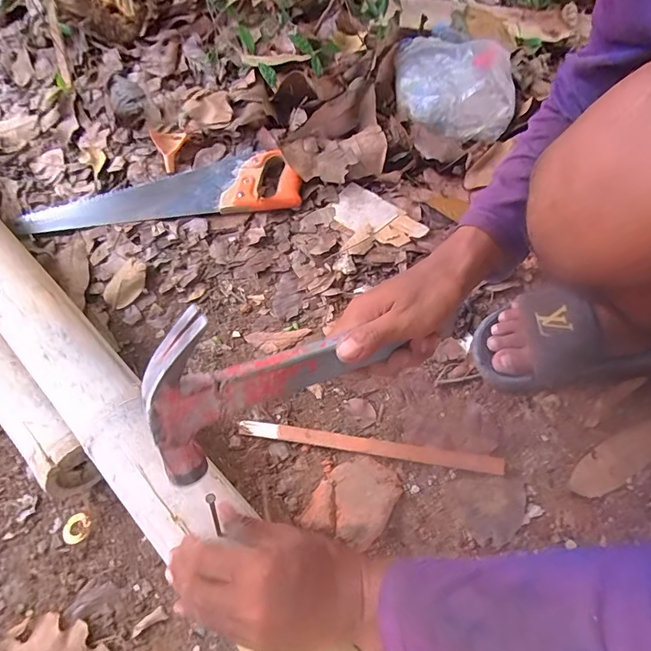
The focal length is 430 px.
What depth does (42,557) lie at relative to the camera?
0.470m

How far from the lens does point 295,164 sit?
662mm

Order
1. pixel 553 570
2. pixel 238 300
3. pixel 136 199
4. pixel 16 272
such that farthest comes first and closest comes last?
pixel 136 199 > pixel 238 300 > pixel 16 272 > pixel 553 570

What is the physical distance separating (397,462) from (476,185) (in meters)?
0.434

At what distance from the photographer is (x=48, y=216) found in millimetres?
691

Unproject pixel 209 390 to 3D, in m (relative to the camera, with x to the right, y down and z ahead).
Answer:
(-0.077, 0.043, 0.286)

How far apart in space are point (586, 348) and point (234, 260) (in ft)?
1.567

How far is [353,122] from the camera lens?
0.717 meters

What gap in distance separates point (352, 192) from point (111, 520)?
1.796 ft

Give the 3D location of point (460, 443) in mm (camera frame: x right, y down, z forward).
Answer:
(159, 138, 503)

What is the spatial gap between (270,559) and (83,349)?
0.981 feet

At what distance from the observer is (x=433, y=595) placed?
295mm

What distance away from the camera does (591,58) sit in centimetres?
30.0

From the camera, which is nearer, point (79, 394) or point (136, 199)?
point (79, 394)

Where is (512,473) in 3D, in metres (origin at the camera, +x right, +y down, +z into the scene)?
(0.211, 0.167, 0.483)

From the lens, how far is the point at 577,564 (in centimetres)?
27.9

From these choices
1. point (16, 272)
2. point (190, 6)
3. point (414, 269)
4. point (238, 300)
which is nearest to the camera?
point (414, 269)

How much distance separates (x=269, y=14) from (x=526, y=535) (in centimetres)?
92.0

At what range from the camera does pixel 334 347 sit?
0.332 metres

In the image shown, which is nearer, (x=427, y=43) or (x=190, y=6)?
(x=427, y=43)

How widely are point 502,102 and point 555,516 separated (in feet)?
1.930

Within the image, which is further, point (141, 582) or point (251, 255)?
point (251, 255)

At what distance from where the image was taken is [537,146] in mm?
374
